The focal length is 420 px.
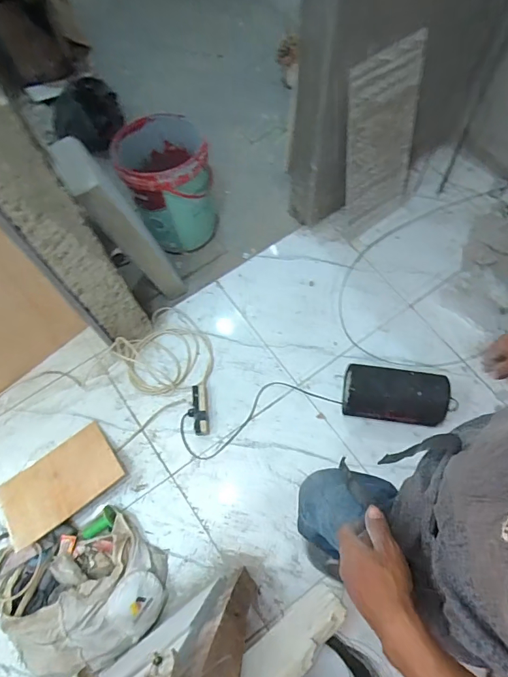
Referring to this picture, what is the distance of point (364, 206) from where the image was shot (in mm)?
1502

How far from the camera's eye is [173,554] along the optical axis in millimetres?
1180

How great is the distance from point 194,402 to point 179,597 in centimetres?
54.9

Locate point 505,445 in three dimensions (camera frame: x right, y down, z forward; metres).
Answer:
(0.195, 0.083, 0.322)

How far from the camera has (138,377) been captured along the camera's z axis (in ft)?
4.549

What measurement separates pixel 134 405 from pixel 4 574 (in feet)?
1.877

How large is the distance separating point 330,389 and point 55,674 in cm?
107.6

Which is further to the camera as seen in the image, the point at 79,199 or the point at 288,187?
the point at 288,187

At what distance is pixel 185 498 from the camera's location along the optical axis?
1.243 metres

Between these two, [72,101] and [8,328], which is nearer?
[8,328]

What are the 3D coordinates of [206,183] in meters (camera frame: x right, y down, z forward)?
(-0.152, -0.491, 1.376)

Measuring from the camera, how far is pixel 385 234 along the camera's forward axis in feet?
5.210

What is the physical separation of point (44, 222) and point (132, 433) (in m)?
0.695

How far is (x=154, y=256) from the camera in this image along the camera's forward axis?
1324 millimetres

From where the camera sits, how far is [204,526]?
1.210 m

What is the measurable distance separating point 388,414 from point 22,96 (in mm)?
1973

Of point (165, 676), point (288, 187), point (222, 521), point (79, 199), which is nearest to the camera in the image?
point (165, 676)

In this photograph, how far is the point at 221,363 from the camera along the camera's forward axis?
140.2cm

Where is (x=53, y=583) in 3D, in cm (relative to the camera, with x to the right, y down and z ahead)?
(-54.9, 67.5, 112.8)

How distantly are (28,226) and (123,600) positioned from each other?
925 mm

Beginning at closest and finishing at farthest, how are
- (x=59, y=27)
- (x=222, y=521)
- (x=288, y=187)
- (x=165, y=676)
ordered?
1. (x=165, y=676)
2. (x=222, y=521)
3. (x=288, y=187)
4. (x=59, y=27)

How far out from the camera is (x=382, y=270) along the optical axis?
153.2 cm

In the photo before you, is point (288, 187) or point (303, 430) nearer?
point (303, 430)
